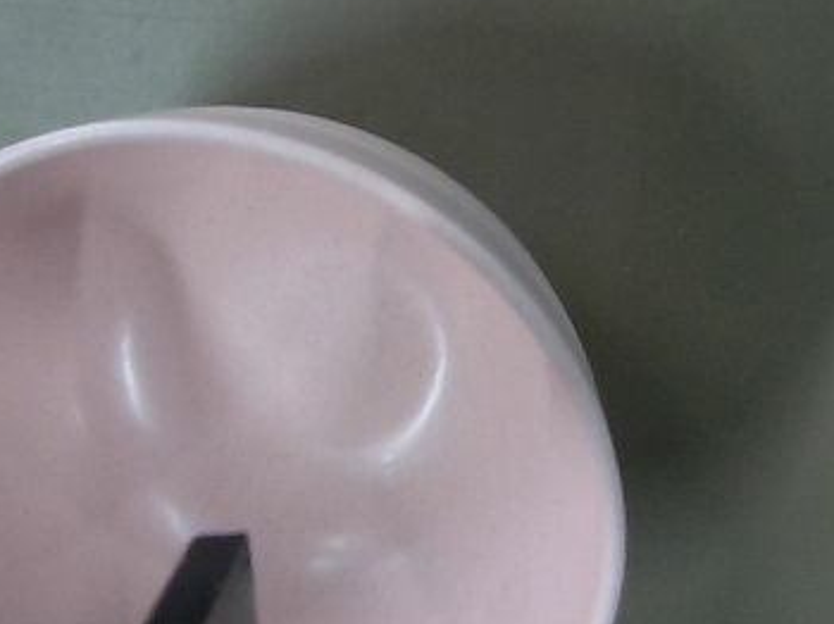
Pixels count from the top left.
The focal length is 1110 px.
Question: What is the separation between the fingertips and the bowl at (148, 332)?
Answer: Looks like 10.0 centimetres.

